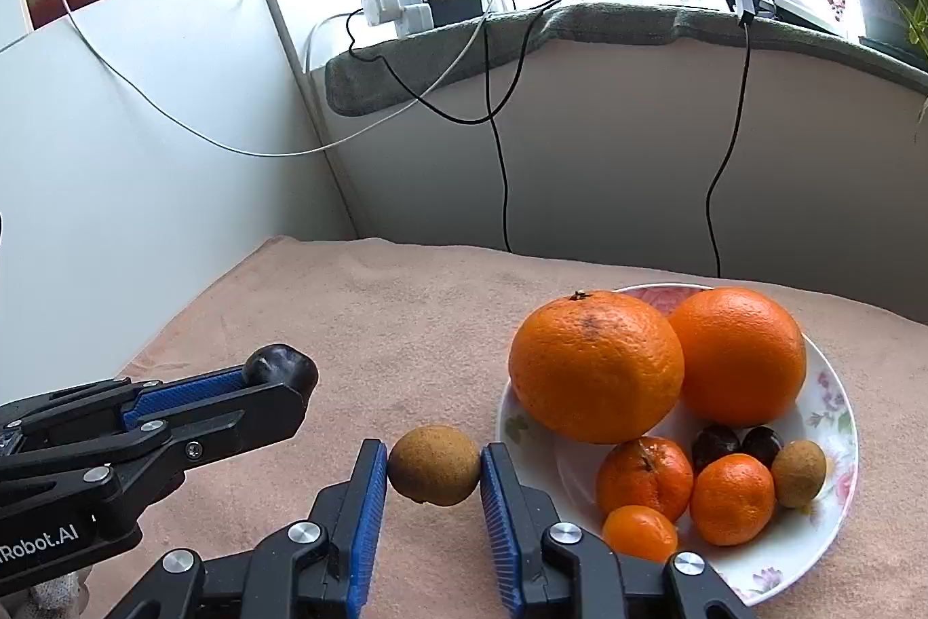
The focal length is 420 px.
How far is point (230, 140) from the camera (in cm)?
41.2
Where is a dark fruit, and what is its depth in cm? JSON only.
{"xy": [718, 441], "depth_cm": 14.6}
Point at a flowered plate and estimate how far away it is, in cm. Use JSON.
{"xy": [559, 465], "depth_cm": 17.4}
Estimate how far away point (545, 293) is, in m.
0.281
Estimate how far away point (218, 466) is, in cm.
24.1
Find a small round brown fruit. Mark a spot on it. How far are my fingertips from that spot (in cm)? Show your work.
Where the fingertips would meet: at (432, 463), depth ≈ 12.9 cm
Small round brown fruit: at (435, 459), depth ≈ 11.1 cm
Forward = object depth - fingertip depth = 11.1 - 12.9 = -1.8 cm
Right of the fingertips ≈ 0.1 cm
Down from the fingertips ≈ -0.6 cm
Straight-line distance = √(forward² + right² + down²) = √((-1.8)² + 0.1² + (-0.6)²) = 1.9 cm
